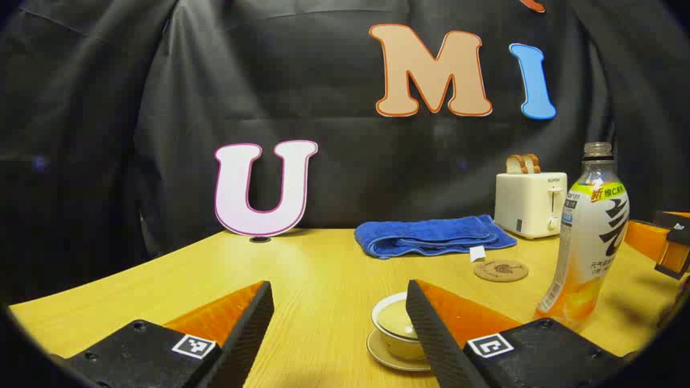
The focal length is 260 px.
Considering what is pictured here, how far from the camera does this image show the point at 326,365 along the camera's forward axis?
0.17 meters

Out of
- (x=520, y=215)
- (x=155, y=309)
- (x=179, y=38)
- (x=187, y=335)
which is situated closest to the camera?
(x=187, y=335)

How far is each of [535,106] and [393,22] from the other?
511 millimetres

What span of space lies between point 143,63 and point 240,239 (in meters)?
0.65

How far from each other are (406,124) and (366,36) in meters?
0.31

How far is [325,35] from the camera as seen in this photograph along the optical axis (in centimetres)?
60.5

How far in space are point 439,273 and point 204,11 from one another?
106.1 cm

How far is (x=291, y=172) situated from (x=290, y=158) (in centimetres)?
4.5

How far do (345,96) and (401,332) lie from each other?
2.051ft

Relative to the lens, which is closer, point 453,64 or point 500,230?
point 500,230

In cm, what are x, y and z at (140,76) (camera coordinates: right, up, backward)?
(-58.6, 35.9, -48.6)

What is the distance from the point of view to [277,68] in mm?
632

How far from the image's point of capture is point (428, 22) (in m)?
0.57

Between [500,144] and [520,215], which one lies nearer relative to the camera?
[520,215]

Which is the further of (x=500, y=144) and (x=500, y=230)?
(x=500, y=144)

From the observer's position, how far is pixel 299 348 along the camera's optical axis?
195 millimetres

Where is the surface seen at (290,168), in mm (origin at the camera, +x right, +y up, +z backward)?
(-145, 75, -669)

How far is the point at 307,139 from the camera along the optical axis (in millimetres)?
662

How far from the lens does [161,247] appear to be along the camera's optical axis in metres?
0.60

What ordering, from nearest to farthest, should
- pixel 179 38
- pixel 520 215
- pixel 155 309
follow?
pixel 155 309
pixel 520 215
pixel 179 38

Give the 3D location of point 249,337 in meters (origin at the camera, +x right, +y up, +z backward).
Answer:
(-0.042, -0.075, -0.094)

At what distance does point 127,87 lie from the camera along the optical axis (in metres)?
0.45

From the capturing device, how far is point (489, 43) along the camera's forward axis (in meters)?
0.57
